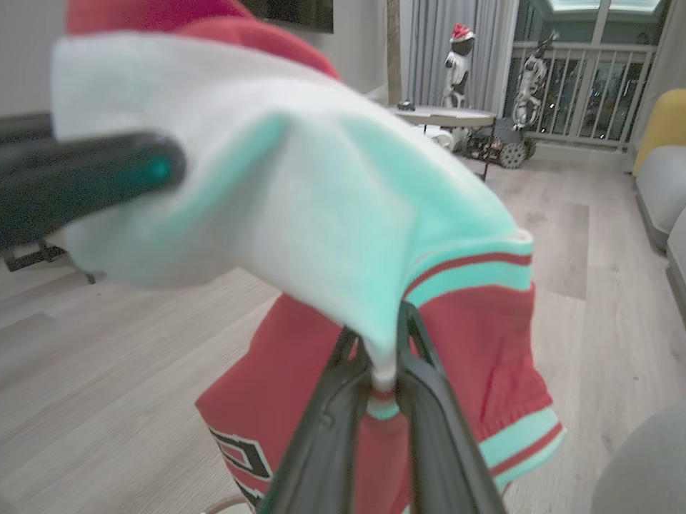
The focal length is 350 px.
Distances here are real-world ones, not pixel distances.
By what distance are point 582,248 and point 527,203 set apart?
627mm

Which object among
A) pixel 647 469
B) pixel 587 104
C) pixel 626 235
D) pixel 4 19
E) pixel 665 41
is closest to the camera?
pixel 647 469

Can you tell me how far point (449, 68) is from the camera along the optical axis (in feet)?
10.02

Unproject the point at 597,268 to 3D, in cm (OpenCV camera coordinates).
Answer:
(102.0, 4.8, 133.2)

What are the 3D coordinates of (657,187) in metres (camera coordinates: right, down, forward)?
(1.586, -0.354, 1.627)

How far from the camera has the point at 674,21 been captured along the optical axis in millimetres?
2403

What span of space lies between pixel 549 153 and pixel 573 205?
156.5 centimetres

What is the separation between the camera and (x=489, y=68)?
3.24 m

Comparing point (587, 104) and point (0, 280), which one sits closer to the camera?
point (0, 280)

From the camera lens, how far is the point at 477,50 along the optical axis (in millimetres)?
3216

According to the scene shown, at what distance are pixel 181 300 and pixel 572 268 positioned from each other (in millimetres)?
1434

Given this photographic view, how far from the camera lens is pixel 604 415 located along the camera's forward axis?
73.5cm

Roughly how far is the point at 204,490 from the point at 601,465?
0.74 metres

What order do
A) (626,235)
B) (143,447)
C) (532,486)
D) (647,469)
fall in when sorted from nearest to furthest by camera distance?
(647,469) → (532,486) → (143,447) → (626,235)

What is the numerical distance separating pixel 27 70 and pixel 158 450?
58.04 inches

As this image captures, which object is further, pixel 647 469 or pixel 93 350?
pixel 93 350

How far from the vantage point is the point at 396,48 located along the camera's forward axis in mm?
2745

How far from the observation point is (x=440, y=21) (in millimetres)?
3185

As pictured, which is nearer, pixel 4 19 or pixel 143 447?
pixel 143 447

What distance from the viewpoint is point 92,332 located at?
42.23 inches

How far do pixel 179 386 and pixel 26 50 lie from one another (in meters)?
1.41

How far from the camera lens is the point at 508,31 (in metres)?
3.05

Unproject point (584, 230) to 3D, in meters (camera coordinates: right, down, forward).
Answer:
(1.233, -0.136, 1.697)
